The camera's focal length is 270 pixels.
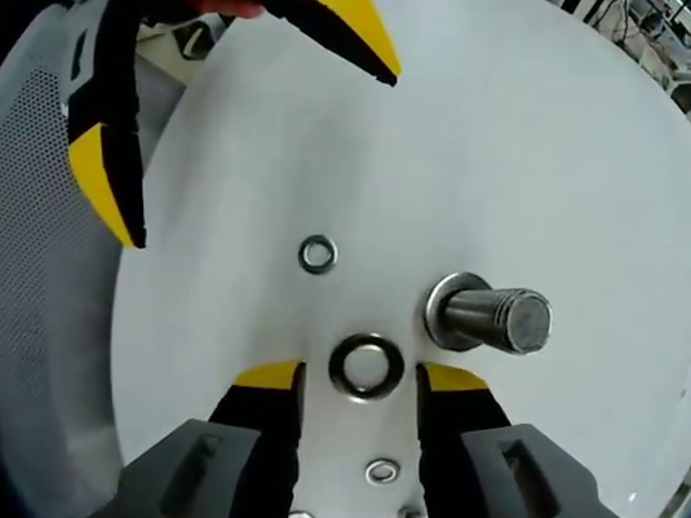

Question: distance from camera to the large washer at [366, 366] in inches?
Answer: 4.9

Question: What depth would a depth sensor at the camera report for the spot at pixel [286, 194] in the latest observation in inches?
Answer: 5.4

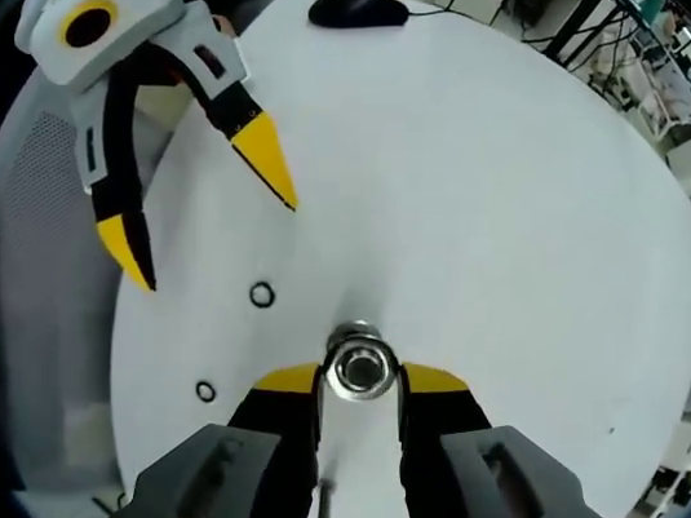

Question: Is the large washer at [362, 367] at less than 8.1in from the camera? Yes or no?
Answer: yes

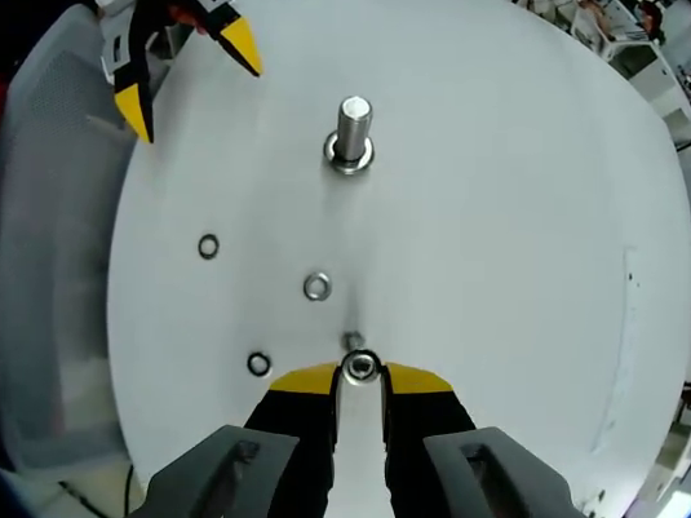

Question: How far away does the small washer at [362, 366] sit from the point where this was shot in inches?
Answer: 5.0

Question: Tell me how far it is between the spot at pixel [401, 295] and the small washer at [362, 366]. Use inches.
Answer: 3.1

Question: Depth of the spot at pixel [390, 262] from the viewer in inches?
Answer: 7.7

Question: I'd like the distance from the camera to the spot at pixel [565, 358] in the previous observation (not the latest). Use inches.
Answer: 7.4

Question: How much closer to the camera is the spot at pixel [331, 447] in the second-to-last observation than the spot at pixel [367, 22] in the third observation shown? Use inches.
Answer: 1.7

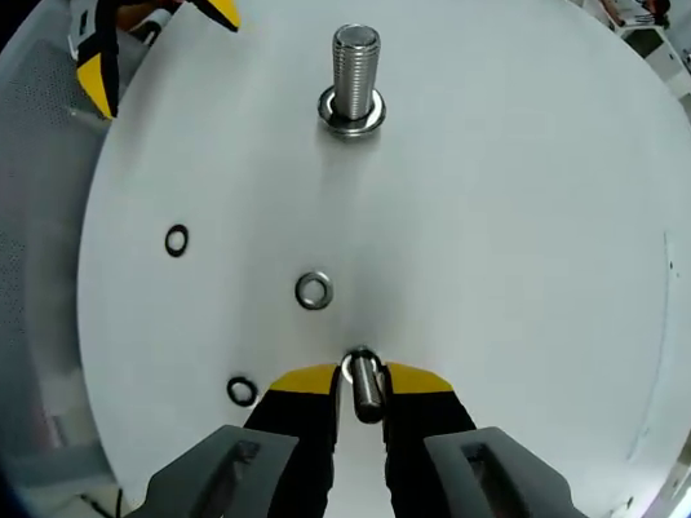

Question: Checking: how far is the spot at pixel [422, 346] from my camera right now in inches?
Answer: 5.3

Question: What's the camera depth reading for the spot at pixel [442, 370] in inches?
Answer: 5.3

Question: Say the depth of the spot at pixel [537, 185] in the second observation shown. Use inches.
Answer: 8.0

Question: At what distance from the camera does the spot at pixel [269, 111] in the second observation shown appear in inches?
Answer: 8.1

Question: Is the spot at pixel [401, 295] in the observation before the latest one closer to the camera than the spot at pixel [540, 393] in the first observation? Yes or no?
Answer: no

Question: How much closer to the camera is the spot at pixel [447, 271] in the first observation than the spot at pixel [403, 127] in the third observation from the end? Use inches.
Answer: 3.1

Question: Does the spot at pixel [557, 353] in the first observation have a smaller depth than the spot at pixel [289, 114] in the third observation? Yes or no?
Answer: yes

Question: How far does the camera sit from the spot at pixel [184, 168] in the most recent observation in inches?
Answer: 5.7

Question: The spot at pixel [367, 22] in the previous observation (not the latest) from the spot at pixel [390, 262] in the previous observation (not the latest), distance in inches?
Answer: 10.4

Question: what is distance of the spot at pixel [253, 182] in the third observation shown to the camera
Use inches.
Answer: 7.6

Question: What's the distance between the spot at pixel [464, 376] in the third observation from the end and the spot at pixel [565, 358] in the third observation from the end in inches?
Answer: 4.6

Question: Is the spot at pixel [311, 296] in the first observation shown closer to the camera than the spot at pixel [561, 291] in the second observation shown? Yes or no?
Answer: yes

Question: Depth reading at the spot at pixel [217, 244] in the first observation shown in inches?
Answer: 5.3

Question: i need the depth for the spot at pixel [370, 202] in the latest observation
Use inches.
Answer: 5.6

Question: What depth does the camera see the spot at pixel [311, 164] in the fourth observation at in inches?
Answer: 5.6

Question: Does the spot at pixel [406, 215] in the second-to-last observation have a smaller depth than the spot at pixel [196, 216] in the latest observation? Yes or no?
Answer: no

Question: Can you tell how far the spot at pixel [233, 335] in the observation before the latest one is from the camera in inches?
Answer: 7.2

